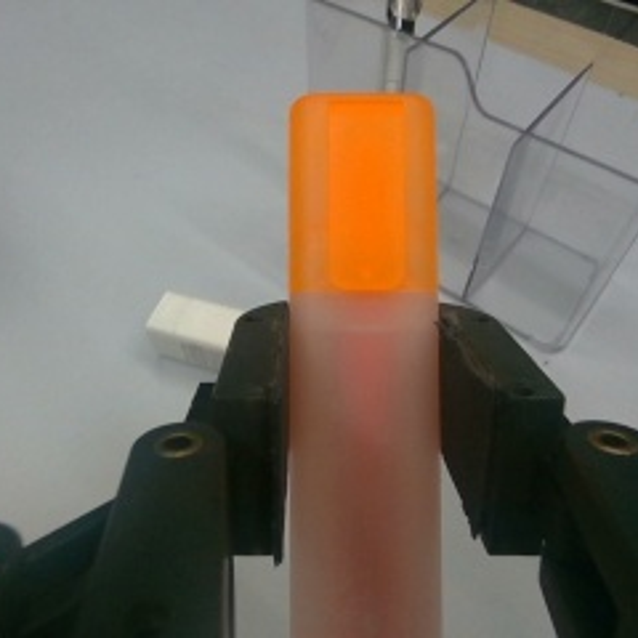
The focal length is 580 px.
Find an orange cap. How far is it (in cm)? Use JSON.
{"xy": [362, 136], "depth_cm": 8.6}
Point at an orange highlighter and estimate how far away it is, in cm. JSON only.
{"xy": [365, 575], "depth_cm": 8.4}
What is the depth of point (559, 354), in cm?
22.6
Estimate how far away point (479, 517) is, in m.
0.08
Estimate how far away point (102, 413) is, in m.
0.21
